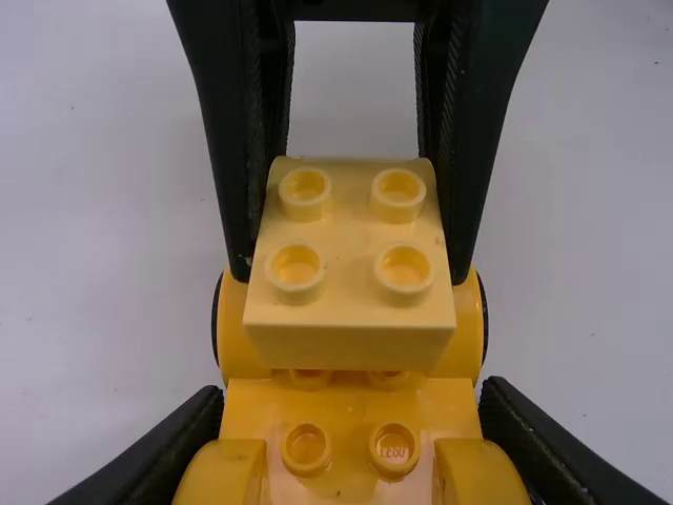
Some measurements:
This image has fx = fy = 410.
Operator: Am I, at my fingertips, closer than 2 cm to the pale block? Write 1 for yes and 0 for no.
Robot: 0
